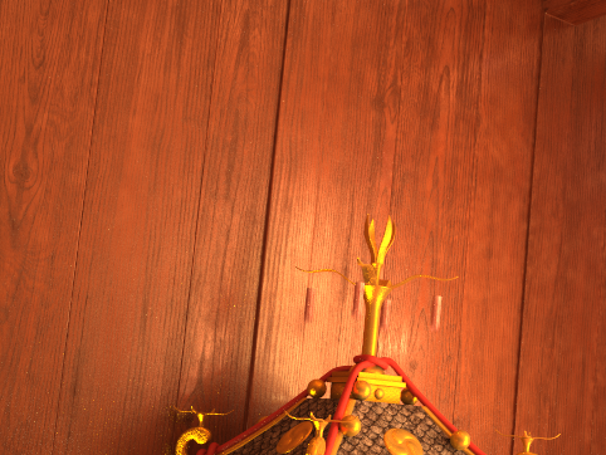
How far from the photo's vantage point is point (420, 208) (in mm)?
2920

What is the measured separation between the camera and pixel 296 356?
8.79 feet

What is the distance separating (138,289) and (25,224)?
0.27m

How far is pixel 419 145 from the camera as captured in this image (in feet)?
9.64

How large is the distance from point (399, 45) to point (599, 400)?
3.86 ft

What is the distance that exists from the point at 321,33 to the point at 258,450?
1.05 meters

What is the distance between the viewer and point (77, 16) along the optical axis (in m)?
2.53

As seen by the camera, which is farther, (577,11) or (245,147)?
(577,11)

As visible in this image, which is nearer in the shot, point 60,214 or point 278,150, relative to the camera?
point 60,214

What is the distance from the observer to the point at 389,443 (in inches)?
88.0

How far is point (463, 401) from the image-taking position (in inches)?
115

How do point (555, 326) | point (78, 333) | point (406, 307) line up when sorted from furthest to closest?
point (555, 326), point (406, 307), point (78, 333)

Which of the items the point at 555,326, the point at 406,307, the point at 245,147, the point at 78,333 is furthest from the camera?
the point at 555,326

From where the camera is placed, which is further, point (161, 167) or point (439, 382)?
point (439, 382)

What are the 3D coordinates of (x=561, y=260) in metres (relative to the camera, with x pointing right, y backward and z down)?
(0.74, -3.15, 0.09)

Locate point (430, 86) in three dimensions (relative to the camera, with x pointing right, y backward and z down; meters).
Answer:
(0.34, -2.98, -0.38)

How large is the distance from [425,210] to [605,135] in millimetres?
729

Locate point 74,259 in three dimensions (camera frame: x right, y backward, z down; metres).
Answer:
(-0.47, -2.46, 0.07)

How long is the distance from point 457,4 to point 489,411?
1114mm

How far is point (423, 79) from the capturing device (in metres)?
2.97

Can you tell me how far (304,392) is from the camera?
245cm

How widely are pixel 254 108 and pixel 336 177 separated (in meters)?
0.26

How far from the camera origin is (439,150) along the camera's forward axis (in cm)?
297
